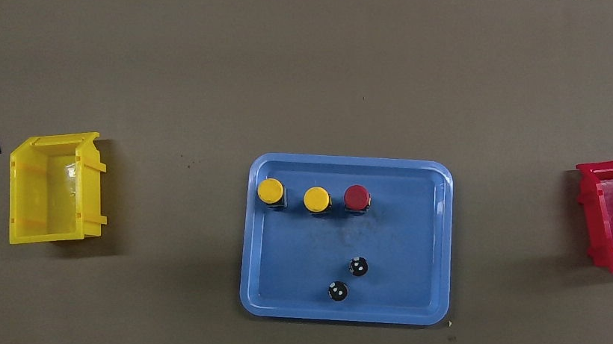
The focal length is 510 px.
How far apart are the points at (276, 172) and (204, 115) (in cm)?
16.6
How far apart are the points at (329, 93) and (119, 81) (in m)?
0.362
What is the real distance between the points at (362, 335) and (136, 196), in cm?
44.1
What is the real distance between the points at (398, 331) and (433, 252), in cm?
14.1
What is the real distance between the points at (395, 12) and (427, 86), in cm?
14.2
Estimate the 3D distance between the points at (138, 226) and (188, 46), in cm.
32.1
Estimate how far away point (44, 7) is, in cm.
90.4
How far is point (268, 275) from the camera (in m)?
0.844
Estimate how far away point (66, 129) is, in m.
0.877
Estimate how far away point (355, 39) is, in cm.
89.2
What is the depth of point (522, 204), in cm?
85.5
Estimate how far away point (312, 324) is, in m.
0.836
